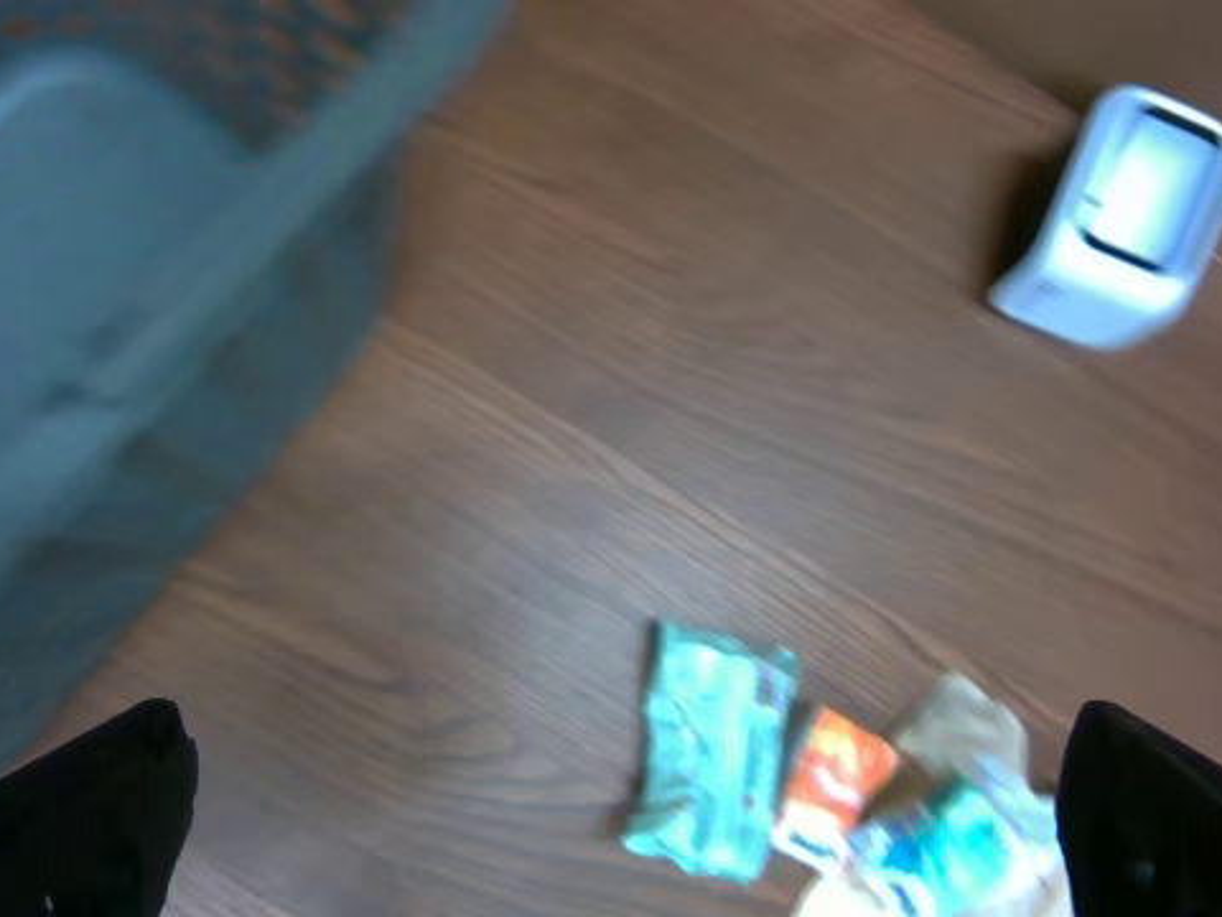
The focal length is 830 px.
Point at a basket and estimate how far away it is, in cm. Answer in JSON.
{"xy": [85, 179], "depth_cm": 41.5}
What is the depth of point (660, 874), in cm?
43.2
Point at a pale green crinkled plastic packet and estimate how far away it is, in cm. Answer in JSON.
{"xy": [724, 686], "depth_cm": 43.0}
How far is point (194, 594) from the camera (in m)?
0.419
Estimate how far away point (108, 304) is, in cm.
40.6
